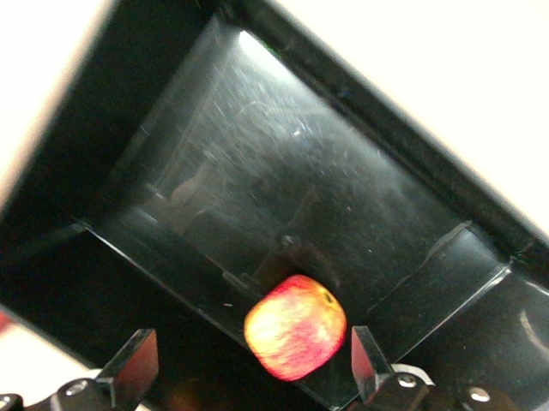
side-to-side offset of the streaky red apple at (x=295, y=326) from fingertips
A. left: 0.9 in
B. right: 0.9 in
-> B. right: 0.9 in
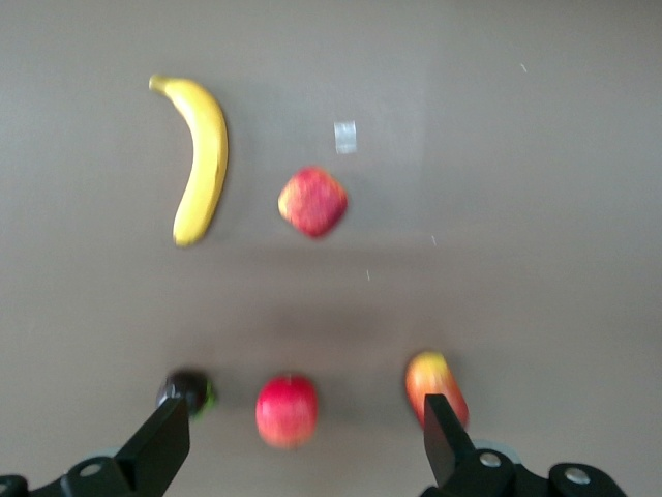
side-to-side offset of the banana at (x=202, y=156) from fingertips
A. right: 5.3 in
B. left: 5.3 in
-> B. left: 5.3 in
